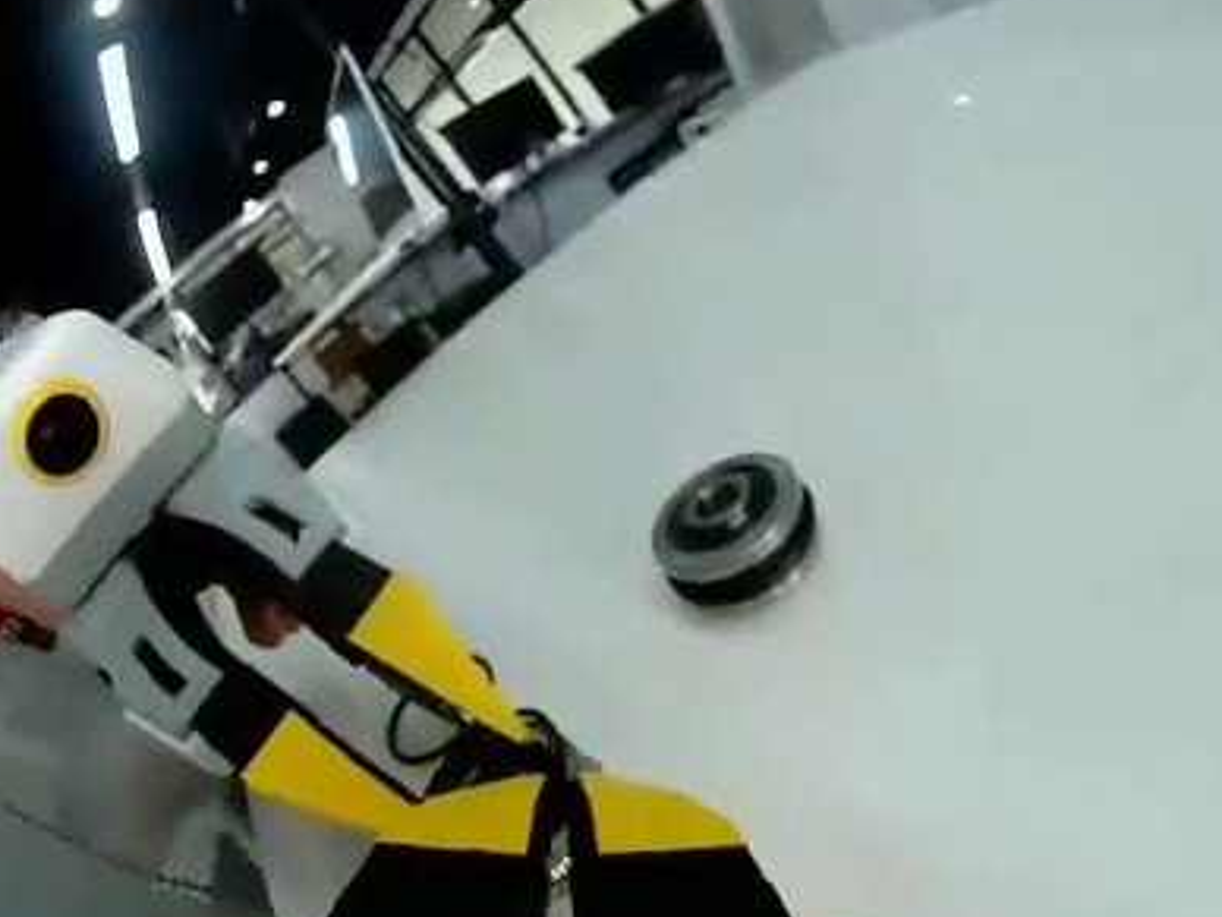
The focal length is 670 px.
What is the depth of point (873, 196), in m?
0.31
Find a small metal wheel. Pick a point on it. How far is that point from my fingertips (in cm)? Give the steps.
Where the fingertips would meet: at (579, 755), depth ≈ 12.5 cm
Small metal wheel: at (735, 530), depth ≈ 15.1 cm
Forward = object depth − fingertip depth = 15.1 − 12.5 = 2.6 cm
Right of the fingertips ≈ 3.7 cm
Down from the fingertips ≈ -4.3 cm
Distance = √(forward² + right² + down²) = √(2.6² + 3.7² + (-4.3)²) = 6.2 cm
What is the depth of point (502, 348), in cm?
50.9
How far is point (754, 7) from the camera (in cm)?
132.9
